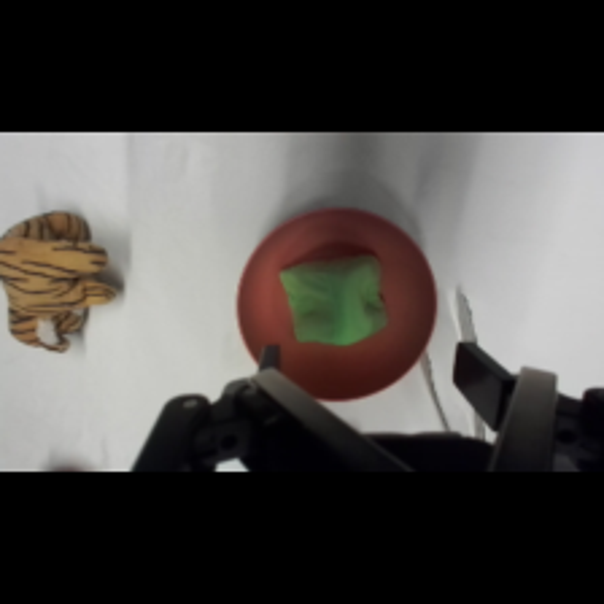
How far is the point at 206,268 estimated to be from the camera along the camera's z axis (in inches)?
13.38

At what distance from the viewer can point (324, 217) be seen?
0.283 meters

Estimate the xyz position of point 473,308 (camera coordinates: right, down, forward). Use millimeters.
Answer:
(181, 3, 346)

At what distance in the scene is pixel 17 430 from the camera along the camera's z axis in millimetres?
389

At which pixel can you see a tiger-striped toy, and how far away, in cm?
(55, 279), 28.2 cm

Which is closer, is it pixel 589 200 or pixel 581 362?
pixel 589 200

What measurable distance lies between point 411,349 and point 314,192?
0.178 metres

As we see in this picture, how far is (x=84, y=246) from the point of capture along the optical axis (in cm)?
28.0

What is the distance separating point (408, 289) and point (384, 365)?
3.09 inches

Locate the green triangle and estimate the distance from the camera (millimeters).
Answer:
(333,303), 306 millimeters

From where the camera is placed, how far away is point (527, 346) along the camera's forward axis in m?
0.356

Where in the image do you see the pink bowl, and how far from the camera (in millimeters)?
[276, 262], 322 millimeters

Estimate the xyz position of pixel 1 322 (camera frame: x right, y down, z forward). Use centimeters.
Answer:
(-33.0, 1.8, 35.7)

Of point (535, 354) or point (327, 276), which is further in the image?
point (535, 354)

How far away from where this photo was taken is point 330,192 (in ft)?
1.051

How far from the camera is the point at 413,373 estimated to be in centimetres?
36.4

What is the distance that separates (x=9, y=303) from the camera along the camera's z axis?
0.965 ft

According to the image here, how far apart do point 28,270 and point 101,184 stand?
108 mm

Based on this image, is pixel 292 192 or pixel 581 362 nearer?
pixel 292 192

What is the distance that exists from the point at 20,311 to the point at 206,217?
18.7 centimetres
